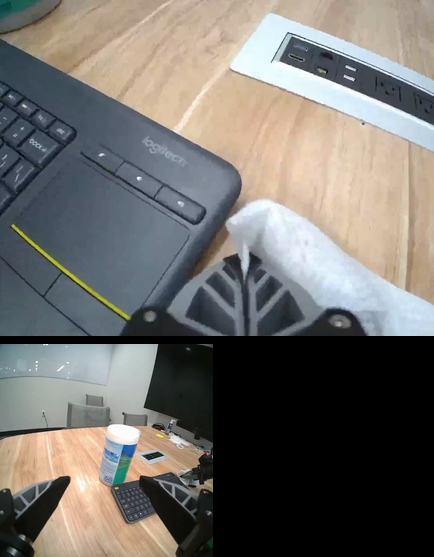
(1) Could you figure out which of the dark-grey keyboard near (45, 189) and the spot at (310, 205) is farther away?
A) the dark-grey keyboard near (45, 189)
B) the spot at (310, 205)
Solution: B
(2) Estimate the distance from the camera to the spot at (396, 158).
A) 19.1 cm
B) 31.0 cm
Solution: A
(3) What depth does the camera see the spot at (222, 234) at?
A) 25.8 cm
B) 45.3 cm
C) 14.7 cm
Solution: C
